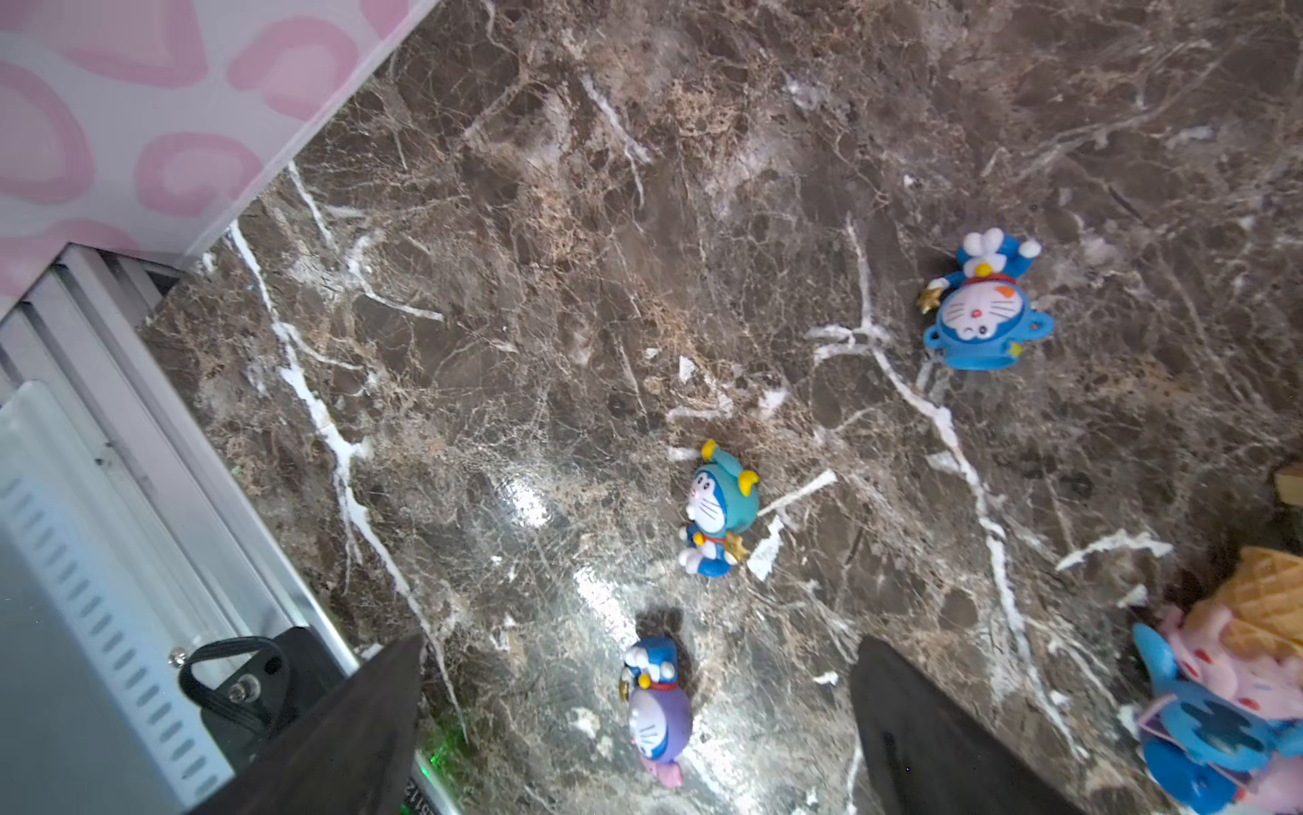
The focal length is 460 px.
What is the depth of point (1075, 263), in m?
0.18
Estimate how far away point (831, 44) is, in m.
0.19
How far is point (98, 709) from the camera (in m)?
0.24
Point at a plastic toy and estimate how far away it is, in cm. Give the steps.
Location: (721, 511)
Edge pixels: (705, 576), (733, 457)
Apparent span = sqrt((733 - 705)^2 + (576 - 457)^2) = 122 px
Real span: about 4.8 cm
Distance from the camera = focal length * real span / apparent span = 460 * 4.8 / 122 = 18.1 cm
